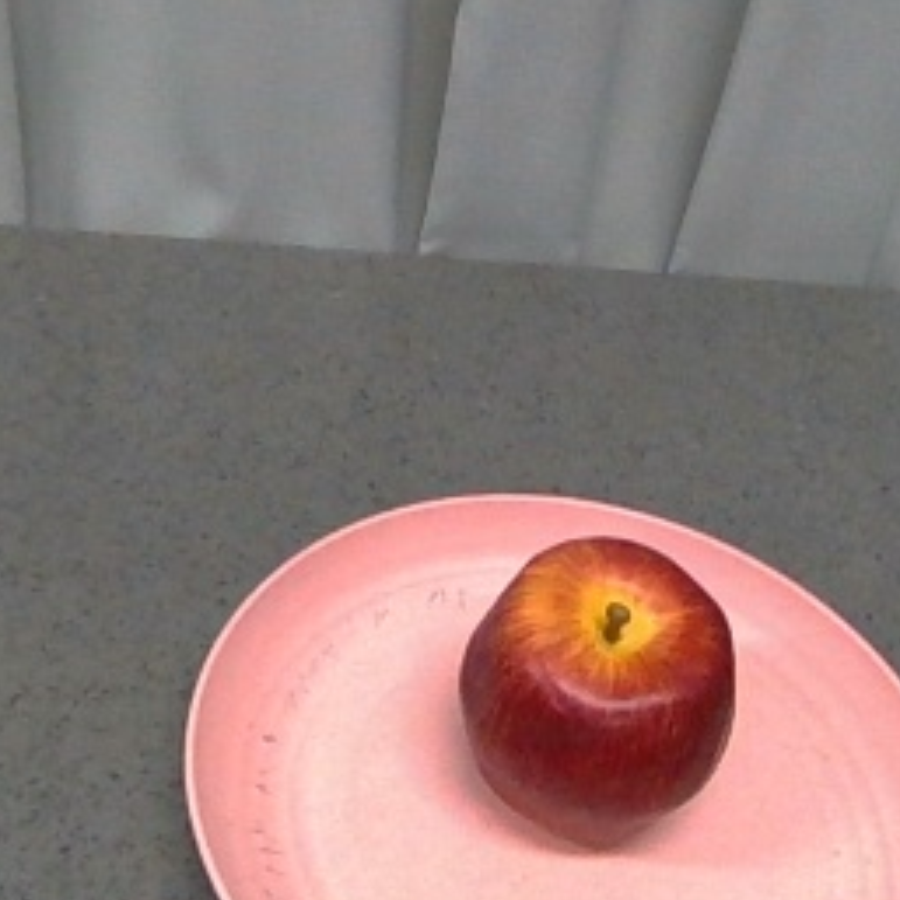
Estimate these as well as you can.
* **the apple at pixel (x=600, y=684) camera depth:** 37.9cm
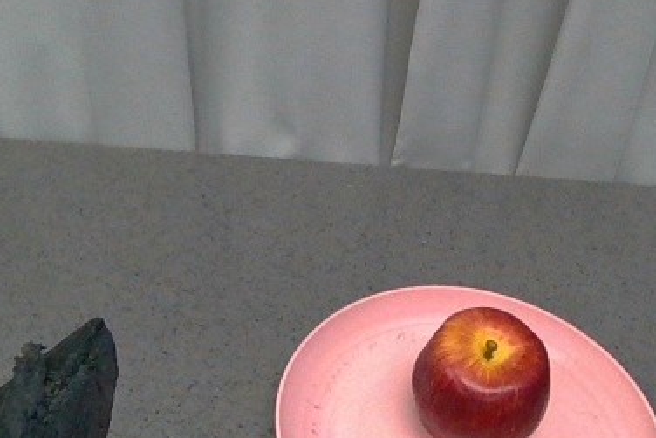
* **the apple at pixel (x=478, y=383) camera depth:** 37.8cm
